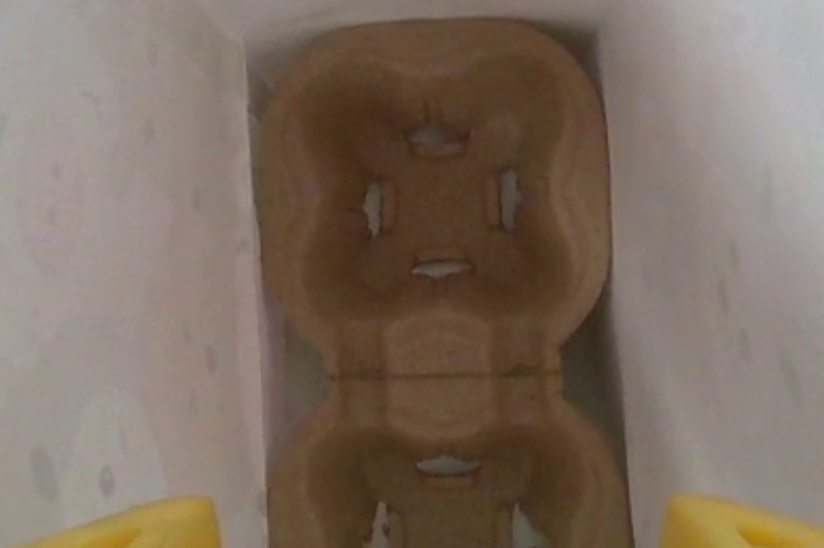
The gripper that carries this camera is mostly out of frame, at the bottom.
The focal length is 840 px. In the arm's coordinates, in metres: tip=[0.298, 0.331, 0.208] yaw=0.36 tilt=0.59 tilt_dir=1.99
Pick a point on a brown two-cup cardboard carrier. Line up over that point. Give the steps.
Brown two-cup cardboard carrier: at (437, 381)
Where the gripper would land: (455, 417)
Error right in the image: about -0.006 m
Error up in the image: about 0.011 m
Image right, in the arm's axes = (cos(yaw), sin(yaw)) = (cos(0.36), sin(0.36)) = (0.936, 0.352)
Image up, in the arm's axes = (-sin(yaw), cos(yaw)) = (-0.352, 0.936)
Move = error right * image right + error up * image up = -0.006 * (0.936, 0.352) + 0.011 * (-0.352, 0.936) = (-0.009, 0.008) m
New position = tip + move = (0.298, 0.331) + (-0.009, 0.008) = (0.289, 0.339) m
Length of the move = sqrt((-0.009)^2 + 0.008^2) = 0.012 m
Lined up before moving (within 0.02 m)? 0.012 < 0.02, so yes
